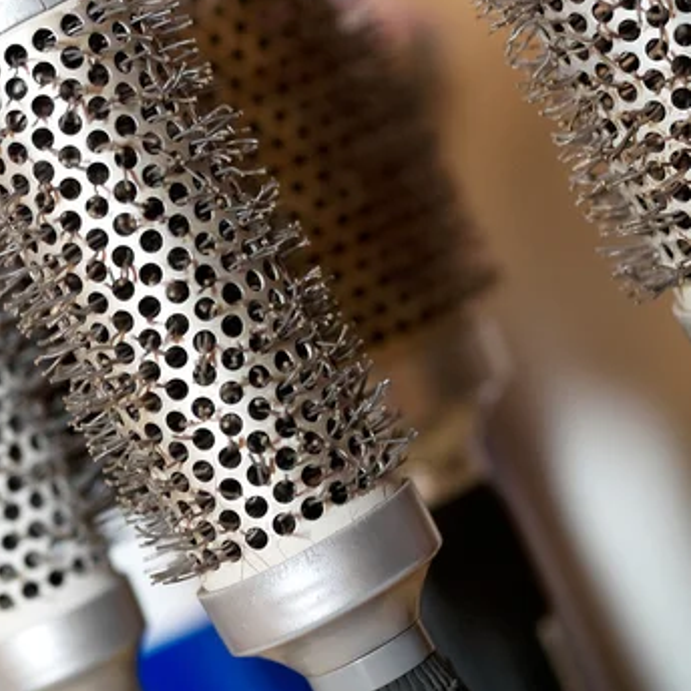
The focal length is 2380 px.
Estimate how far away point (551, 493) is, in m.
0.488
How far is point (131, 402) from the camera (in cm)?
34.0
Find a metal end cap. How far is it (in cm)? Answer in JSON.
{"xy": [9, 3], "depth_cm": 33.1}
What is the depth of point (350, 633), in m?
0.339
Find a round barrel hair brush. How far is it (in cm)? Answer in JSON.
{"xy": [217, 380], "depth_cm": 33.6}
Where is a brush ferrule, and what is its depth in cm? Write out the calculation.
Pixel: (340, 603)
Edges: (234, 653), (438, 547)
Apparent size = sqrt((438 - 234)**2 + (653 - 547)**2) = 230 px
Physical size ~ 3.3 cm
Depth = focal length * physical size / apparent size = 2380 * 3.3 / 230 = 34.1 cm
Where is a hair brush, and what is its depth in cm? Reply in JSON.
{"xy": [378, 270], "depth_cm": 41.9}
